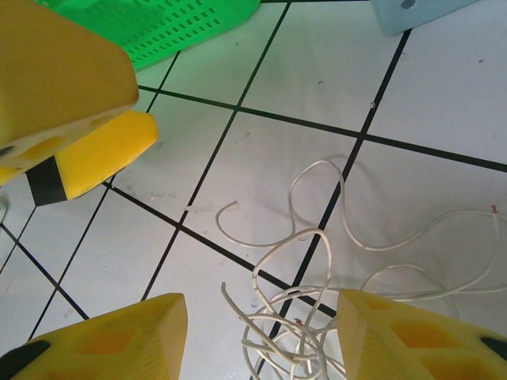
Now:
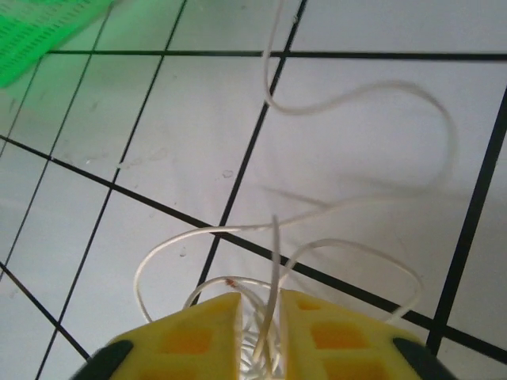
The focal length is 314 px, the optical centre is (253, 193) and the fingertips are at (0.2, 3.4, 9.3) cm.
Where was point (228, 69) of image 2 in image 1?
[302, 137]
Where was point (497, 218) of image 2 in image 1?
out of view
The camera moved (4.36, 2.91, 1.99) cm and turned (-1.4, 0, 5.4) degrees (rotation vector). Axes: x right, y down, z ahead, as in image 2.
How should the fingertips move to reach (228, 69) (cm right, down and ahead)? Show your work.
In image 1: (302, 137)
Lens distortion: small
Corrected for the turn = (302, 137) rotated by (1.4, 0, -5.4) degrees = (296, 125)
Parallax in x = 296 - 228 = 68 px
Pixels from centre = 296 - 253 = 43 px
Depth = (focal length * move right - pixels from centre * move ahead) / parallax = (314 * 4.36 - 43 * 1.99) / 68 = (1369.04 - 85.57) / 68 = 1283.47 / 68 = 18.9 cm
Right of the camera = (x - centre x) * depth / focal length = (228 - 253) * 18.9 / 314 = -1.5 cm
Down from the camera = (y - centre y) * depth / focal length = (69 - 193) * 18.9 / 314 = -7.5 cm
Offset = (right, down, depth) - fingertips = (-1.5, -7.5, 18.9) - (0.2, 3.4, 9.3) = (-1.7, -10.9, 9.6) cm
Between the fingers? no
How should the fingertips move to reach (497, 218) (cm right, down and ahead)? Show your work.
In image 1: out of view, so can't triangulate
Depth by eye: about 10.4 cm
Right of the camera = (x - centre x) * depth / focal length = (497 - 253) * 10.4 / 314 = 8.1 cm
Down from the camera = (y - centre y) * depth / focal length = (218 - 193) * 10.4 / 314 = 0.8 cm
Offset = (right, down, depth) - fingertips = (8.1, 0.8, 10.4) - (0.2, 3.4, 9.3) = (7.9, -2.6, 1.1) cm
Between the fingers? no
